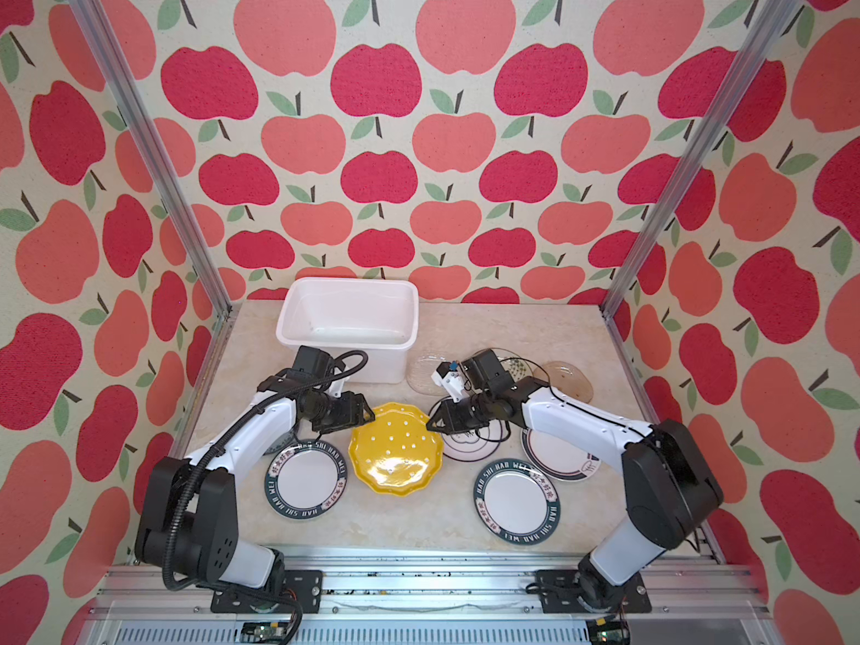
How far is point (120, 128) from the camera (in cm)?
81.0
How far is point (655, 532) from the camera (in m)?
0.480
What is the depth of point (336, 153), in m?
0.930
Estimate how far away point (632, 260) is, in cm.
110.8
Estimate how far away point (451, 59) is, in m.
0.799
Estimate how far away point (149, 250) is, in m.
0.897
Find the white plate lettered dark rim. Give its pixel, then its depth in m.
(516, 499), 0.860 m
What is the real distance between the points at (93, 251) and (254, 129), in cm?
41.3
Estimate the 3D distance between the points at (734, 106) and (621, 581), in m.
0.924
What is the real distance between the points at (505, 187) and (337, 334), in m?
0.591
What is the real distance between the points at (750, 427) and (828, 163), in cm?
46.0
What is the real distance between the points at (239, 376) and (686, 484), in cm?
97.8
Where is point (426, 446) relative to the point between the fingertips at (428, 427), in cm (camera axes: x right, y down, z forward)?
-0.7, 3.7, -2.4
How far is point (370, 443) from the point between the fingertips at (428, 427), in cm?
13.0
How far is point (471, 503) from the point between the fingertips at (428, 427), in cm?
18.3
